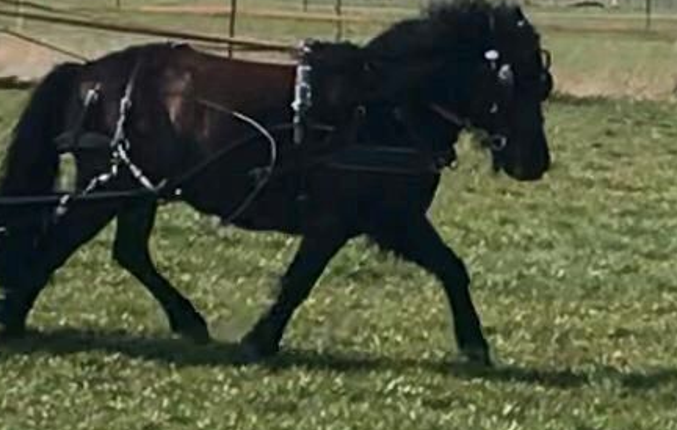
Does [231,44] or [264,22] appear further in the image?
[264,22]

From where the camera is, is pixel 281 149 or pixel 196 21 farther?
pixel 196 21

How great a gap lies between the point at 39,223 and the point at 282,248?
3660 mm

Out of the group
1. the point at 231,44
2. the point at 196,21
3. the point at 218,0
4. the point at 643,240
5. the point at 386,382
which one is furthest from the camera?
the point at 218,0

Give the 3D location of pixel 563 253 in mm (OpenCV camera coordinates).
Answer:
(1319, 225, 13919)

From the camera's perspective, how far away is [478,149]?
10156 millimetres

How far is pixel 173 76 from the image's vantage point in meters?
9.84

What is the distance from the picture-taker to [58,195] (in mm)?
9915

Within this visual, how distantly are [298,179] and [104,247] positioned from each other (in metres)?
3.53

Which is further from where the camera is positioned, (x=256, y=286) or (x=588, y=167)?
(x=588, y=167)

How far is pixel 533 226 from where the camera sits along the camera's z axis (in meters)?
15.2

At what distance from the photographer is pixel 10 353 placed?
9499 mm

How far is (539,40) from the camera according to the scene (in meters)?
10.1

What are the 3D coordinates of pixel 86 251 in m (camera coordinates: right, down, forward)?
(-1.36, 0.20, 12.70)

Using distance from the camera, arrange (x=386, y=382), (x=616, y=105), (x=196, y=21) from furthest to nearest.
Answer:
(x=196, y=21), (x=616, y=105), (x=386, y=382)

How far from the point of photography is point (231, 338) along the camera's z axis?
1028cm

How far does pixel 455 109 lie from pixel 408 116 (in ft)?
0.66

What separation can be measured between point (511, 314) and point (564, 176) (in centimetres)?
744

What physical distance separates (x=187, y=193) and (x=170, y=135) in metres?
0.26

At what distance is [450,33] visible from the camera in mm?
9787

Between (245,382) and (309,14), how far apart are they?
41.4 metres

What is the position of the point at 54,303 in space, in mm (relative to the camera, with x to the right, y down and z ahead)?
(-1334, 416, 11006)

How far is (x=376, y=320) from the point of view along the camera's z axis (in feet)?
35.9
